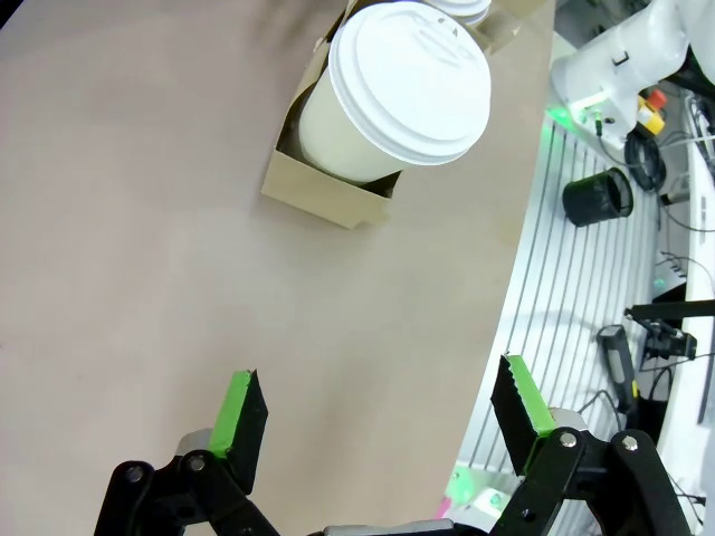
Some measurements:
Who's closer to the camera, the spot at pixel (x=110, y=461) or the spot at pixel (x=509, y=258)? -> The closer one is the spot at pixel (x=110, y=461).
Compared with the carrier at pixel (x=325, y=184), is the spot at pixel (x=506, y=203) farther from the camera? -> Yes.
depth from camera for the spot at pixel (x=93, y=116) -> Close to 0.283 metres.
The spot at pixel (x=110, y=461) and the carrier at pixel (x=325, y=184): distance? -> Looks like 0.277 metres.
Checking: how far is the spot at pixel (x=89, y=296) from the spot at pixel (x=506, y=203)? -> ~0.405 metres
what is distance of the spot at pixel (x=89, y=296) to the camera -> Close to 0.272 metres.
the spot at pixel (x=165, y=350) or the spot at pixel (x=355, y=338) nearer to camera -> the spot at pixel (x=165, y=350)
